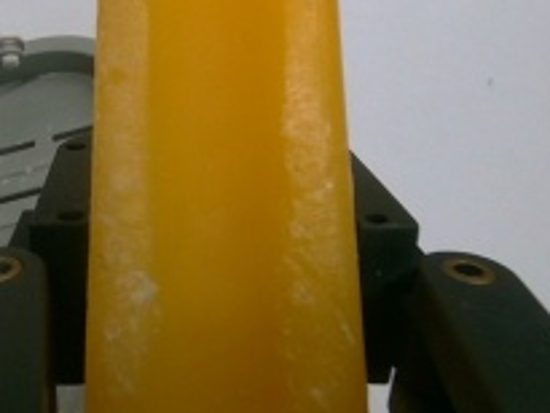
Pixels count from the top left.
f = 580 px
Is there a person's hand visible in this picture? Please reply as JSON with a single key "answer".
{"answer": "no"}
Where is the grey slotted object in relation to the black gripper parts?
The grey slotted object is behind the black gripper parts on the left side.
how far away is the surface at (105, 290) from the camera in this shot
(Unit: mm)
approximately 71 mm
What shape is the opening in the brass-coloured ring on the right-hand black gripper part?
Round
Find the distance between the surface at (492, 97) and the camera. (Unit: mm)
approximately 293 mm
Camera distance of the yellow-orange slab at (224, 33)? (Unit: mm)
approximately 78 mm
